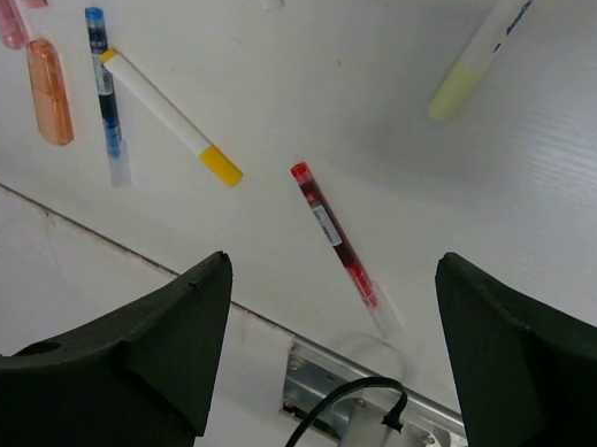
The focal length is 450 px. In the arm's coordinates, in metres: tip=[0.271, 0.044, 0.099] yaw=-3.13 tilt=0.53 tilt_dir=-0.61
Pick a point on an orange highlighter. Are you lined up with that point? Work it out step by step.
Orange highlighter: pixel (43, 61)
Spot straight below the gripper: (428, 131)
Error right in the image ≈ -0.283 m
Error up in the image ≈ 0.008 m
Image right, in the arm's axes = (cos(yaw), sin(yaw)) = (cos(-3.13), sin(-3.13)) = (-1.000, -0.012)
Image up, in the arm's axes = (-sin(yaw), cos(yaw)) = (0.012, -1.000)
Move = error right × image right + error up × image up = -0.283 × (-1.000, -0.012) + 0.008 × (0.012, -1.000) = (0.283, -0.005) m
New position = tip + move = (0.271, 0.044) + (0.283, -0.005) = (0.554, 0.039) m
Distance to move = √(0.283² + (-0.005)²) = 0.283 m
Lined up (within 0.02 m)? 0.283 ≥ 0.02, so no
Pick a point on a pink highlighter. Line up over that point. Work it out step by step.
Pink highlighter: pixel (5, 12)
Spot straight below the gripper: (428, 131)
Error right in the image ≈ -0.309 m
Error up in the image ≈ 0.040 m
Image right, in the arm's axes = (cos(yaw), sin(yaw)) = (cos(-3.13), sin(-3.13)) = (-1.000, -0.012)
Image up, in the arm's axes = (-sin(yaw), cos(yaw)) = (0.012, -1.000)
Move = error right × image right + error up × image up = -0.309 × (-1.000, -0.012) + 0.040 × (0.012, -1.000) = (0.309, -0.036) m
New position = tip + move = (0.271, 0.044) + (0.309, -0.036) = (0.580, 0.008) m
Distance to move = √(0.309² + (-0.036)²) = 0.311 m
Lined up already (within 0.02 m)? 0.311 ≥ 0.02, so no
